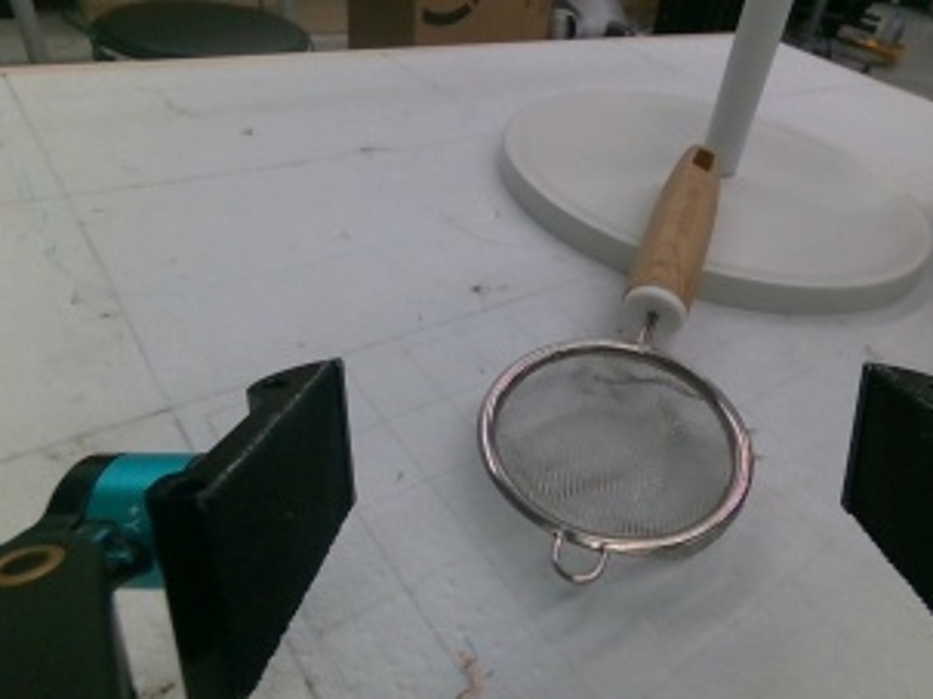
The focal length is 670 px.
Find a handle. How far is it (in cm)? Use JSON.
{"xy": [678, 235], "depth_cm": 23.0}
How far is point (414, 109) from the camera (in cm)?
37.2
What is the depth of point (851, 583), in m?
0.164
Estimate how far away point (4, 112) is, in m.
0.291
